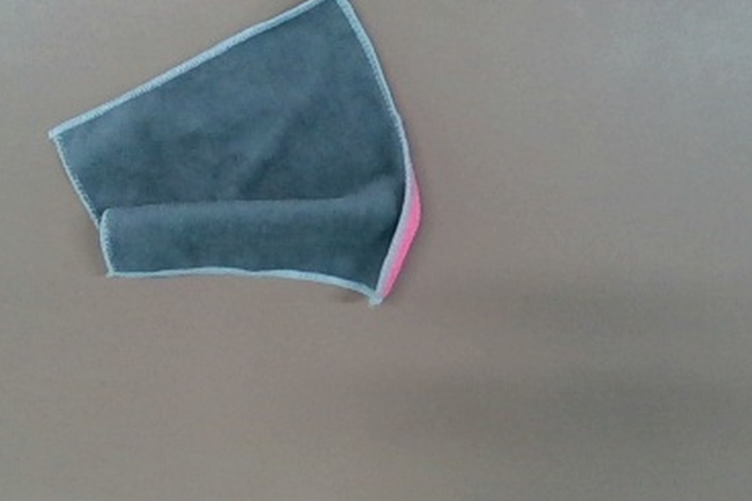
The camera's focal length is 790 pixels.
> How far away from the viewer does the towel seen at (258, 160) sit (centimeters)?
approximately 57.4 cm
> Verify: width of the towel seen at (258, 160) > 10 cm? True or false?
true
